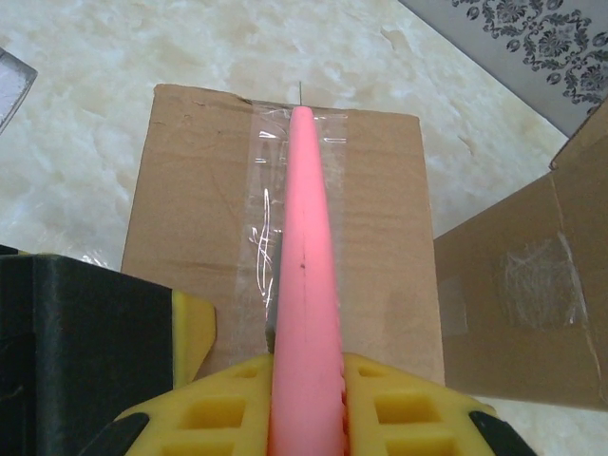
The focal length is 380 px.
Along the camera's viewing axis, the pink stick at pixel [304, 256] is 3.2 in out.
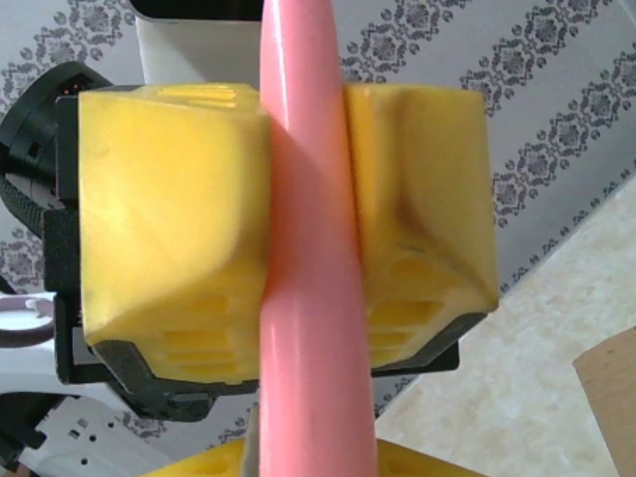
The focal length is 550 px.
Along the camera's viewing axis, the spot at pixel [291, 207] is 2.4 in out.
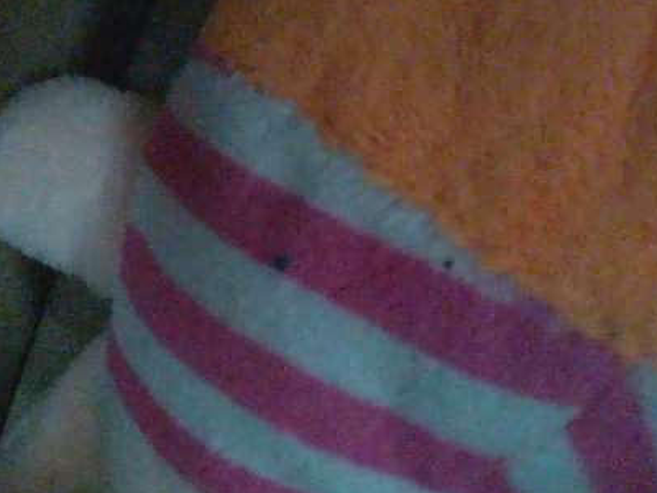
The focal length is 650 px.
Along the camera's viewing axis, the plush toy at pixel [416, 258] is 2.1 in out.
